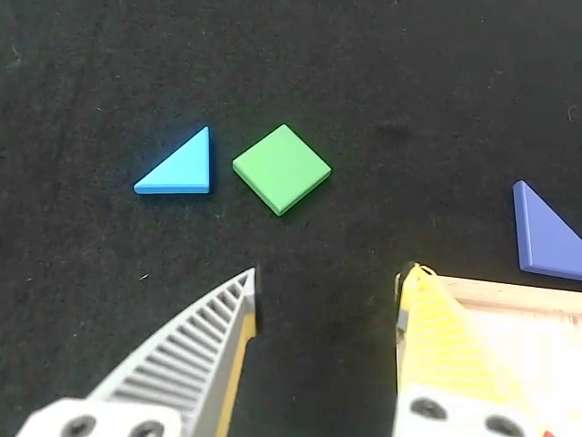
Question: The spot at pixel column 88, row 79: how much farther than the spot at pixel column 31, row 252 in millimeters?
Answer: 35 mm

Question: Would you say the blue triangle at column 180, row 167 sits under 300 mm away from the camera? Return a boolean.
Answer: true

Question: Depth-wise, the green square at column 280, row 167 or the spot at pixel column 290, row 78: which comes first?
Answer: the green square at column 280, row 167

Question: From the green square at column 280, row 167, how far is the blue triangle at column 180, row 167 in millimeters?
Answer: 47 mm

